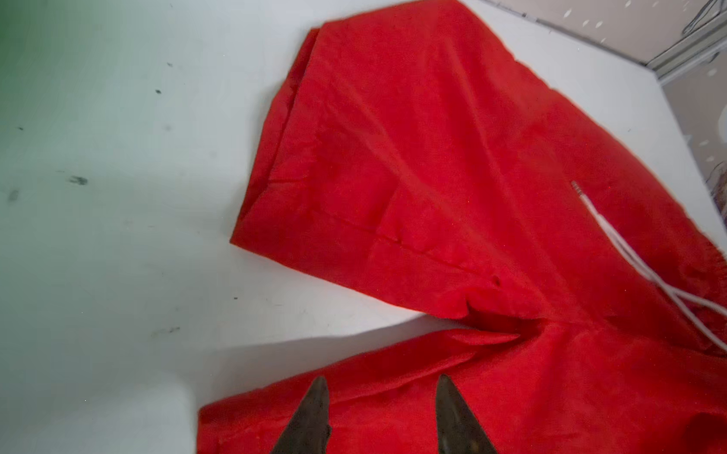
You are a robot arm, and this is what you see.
Does the spot at pixel (700, 6) or the spot at pixel (512, 151) sit farther from the camera?

the spot at pixel (700, 6)

Camera-to-spot at pixel (344, 327) range?

184 millimetres

Can you tell how far the spot at pixel (645, 291) is from the camera?

279 millimetres

